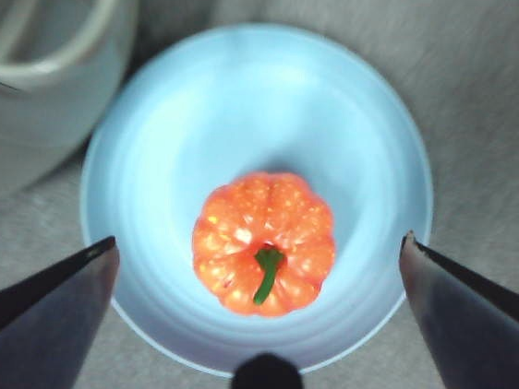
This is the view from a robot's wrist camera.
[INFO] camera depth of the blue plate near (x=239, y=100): 27 centimeters
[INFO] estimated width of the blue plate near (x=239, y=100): 20 centimeters
